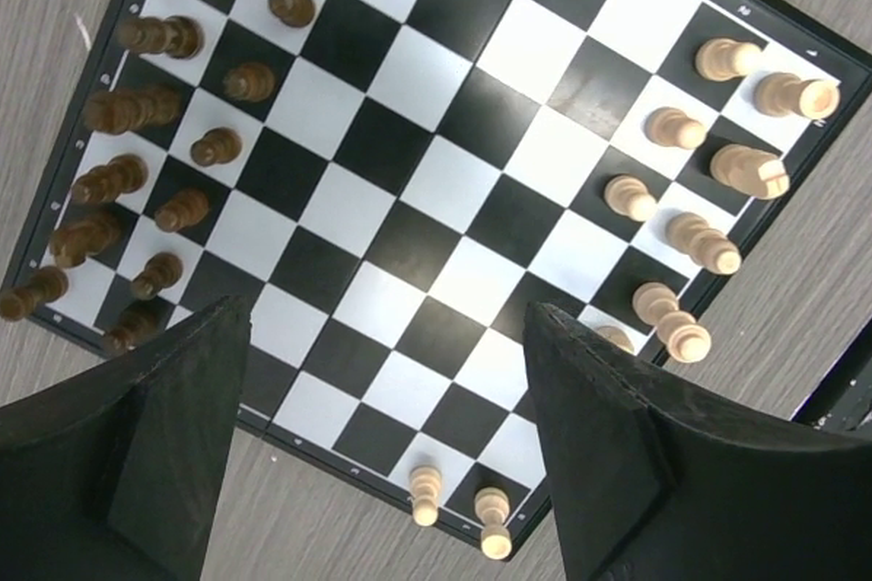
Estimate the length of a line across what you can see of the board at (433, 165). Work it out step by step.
Physical span ≈ 28.2 cm
Edge pixels: (113, 1), (706, 305)
Apparent span = √((706 - 113)² + (305 - 1)²) = 666 px
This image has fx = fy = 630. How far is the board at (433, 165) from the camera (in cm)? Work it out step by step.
Distance = focal length · physical span / apparent span = 630 · 28.2 / 666 = 26.7 cm
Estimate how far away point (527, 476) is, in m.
0.304
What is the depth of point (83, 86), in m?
0.266
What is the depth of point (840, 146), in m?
0.268
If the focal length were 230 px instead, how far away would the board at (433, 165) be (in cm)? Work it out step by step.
Distance = focal length · physical span / apparent span = 230 · 28.2 / 666 = 9.7 cm
